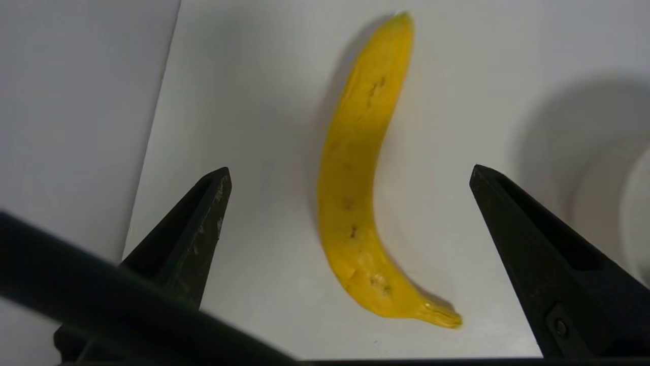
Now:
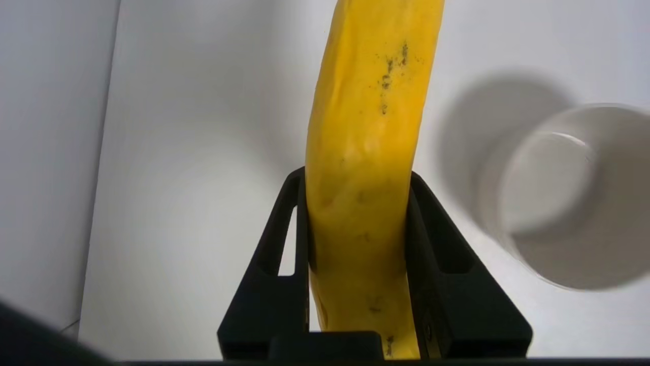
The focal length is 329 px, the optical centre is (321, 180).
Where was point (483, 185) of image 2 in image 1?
[585, 206]
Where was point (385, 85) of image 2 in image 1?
moved
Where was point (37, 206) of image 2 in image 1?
[75, 208]
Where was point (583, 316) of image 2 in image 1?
out of view
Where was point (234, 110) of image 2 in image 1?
[285, 118]
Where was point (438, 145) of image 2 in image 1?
[521, 158]
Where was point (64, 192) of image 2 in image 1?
[104, 198]
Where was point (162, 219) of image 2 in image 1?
hidden
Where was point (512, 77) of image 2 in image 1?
[615, 78]
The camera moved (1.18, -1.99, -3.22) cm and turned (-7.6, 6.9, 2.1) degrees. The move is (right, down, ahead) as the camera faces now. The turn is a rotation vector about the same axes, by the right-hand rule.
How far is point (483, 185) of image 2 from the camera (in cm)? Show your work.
Same point in image 1: (585, 206)
Lens distortion: small
Without the rotation = (585, 206) rotated by (7.6, -6.9, -2.1) degrees = (525, 154)
Disparity in x = 525 - 483 = 42 px
Pixels from centre = 525 - 321 = 204 px
Depth = (focal length · move right - pixels from centre · move ahead) / disparity = (329 · 1.18 - 204 · (-3.22)) / 42 = (388.22 - (-656.88)) / 42 = 1045.1 / 42 = 24.9 cm
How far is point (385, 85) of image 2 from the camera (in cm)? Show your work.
Same point in image 1: it moved, so can't triangulate
Estimated depth ≈ 8.5 cm
